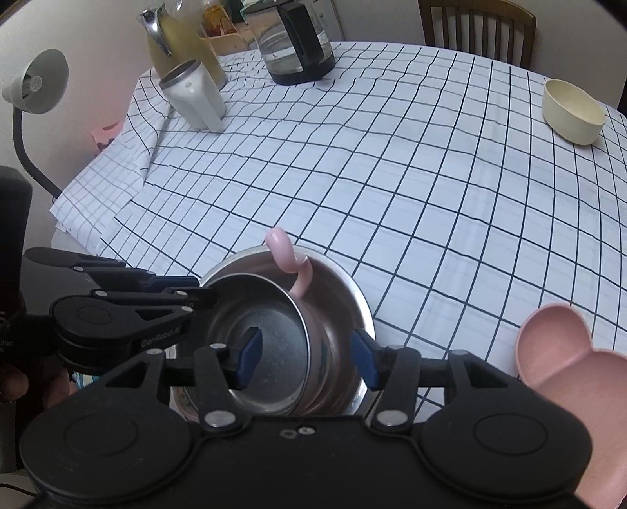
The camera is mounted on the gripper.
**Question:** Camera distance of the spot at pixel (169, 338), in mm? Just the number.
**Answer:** 135

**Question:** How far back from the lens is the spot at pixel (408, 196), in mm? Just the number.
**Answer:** 312

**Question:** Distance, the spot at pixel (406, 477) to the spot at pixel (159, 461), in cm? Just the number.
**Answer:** 4.4

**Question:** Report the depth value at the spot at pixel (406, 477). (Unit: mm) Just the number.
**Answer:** 39

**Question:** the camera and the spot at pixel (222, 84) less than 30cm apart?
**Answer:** No.

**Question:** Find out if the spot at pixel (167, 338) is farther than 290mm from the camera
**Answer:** No.

